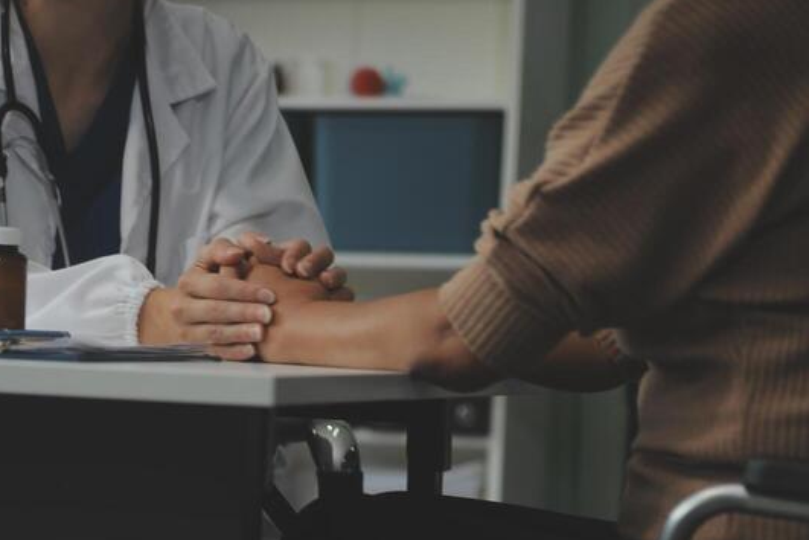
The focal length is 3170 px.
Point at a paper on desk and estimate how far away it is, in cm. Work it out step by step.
Pixel: (118, 350)
Endpoints: (26, 347), (209, 354)
Apparent size = √((209 - 26)² + (354 - 347)²) = 183 px
Actual size ≈ 14.8 cm
Depth = focal length × actual size / apparent size = 3170 × 14.8 / 183 = 256.4 cm
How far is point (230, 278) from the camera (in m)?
2.798
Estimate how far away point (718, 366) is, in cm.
239.9
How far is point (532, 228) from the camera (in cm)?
235.3
